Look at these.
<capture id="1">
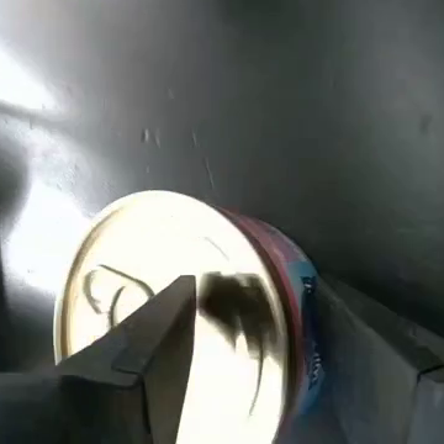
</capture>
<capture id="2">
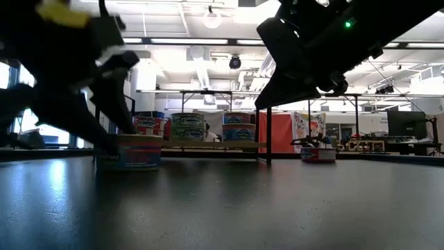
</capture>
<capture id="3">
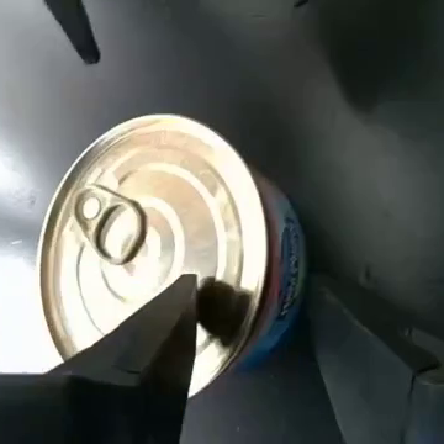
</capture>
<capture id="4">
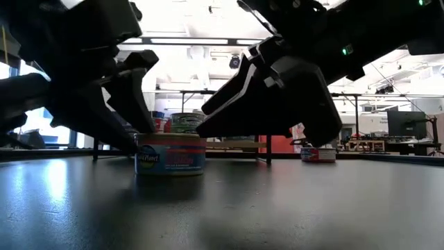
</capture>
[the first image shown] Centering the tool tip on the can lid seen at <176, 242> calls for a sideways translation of 0.02 m to the left.
